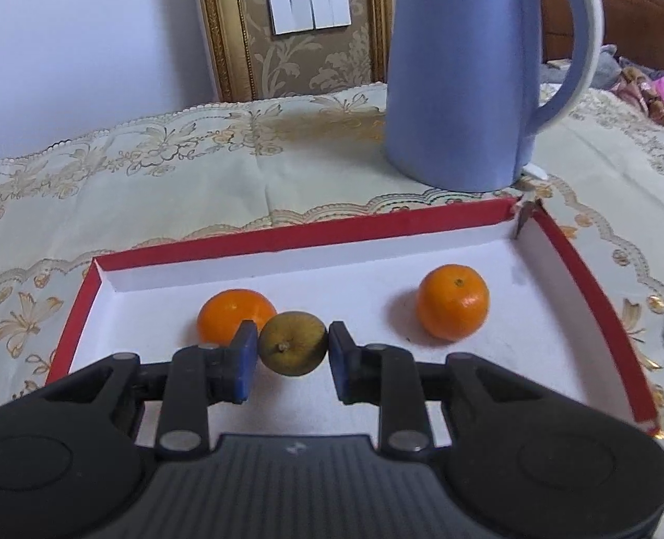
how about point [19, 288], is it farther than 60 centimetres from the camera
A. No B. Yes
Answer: A
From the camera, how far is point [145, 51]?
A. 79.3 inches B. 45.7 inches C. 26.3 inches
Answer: C
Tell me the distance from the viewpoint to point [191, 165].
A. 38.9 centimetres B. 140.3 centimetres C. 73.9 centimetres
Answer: A
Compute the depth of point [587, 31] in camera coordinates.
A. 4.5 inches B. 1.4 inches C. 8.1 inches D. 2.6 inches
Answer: C
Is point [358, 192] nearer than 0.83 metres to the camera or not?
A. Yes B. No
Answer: A
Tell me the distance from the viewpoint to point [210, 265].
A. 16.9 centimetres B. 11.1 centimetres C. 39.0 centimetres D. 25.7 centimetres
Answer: D
